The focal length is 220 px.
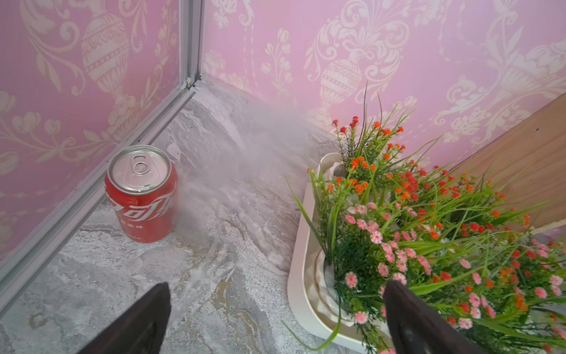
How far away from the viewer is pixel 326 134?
0.542 metres

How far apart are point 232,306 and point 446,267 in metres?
0.250

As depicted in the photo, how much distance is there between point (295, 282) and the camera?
271 mm

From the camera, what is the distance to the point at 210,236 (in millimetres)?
318

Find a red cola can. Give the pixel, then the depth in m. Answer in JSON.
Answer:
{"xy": [142, 194], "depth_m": 0.202}

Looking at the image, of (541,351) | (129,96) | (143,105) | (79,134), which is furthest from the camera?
(143,105)

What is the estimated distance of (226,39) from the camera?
18.10 inches

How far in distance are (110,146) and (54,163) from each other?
96 millimetres

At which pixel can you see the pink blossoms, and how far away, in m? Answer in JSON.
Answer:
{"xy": [389, 256], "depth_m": 0.204}

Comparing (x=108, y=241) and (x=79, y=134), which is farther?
(x=79, y=134)

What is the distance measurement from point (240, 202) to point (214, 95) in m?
0.246

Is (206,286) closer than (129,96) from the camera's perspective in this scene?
Yes

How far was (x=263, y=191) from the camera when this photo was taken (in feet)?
1.274

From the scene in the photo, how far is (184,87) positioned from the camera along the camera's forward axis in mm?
499

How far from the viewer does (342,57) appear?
0.436 meters

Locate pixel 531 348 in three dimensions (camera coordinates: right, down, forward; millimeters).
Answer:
(264, 170, 249)

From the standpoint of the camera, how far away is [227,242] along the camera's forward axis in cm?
32.1

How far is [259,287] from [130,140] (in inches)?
13.19

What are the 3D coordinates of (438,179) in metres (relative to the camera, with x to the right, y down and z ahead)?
(0.207, 0.002, 0.300)
